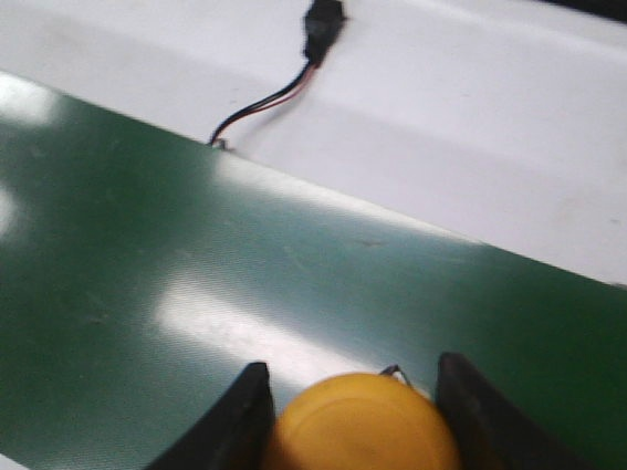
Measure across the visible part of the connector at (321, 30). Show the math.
Physical size ≈ 2.1 cm
Endpoints: (304, 22), (337, 38)
Size in the image = √((337 − 304)² + (38 − 22)²) = 37 px
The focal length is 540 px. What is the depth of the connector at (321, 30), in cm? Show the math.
Distance from the camera = focal length × physical size / size in the image = 540 × 2.1 / 37 = 30.6 cm
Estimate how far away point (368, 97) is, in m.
0.321
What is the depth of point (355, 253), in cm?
22.1
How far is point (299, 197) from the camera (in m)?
0.230
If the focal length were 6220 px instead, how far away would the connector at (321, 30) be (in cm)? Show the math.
Distance from the camera = focal length × physical size / size in the image = 6220 × 2.1 / 37 = 353.0 cm
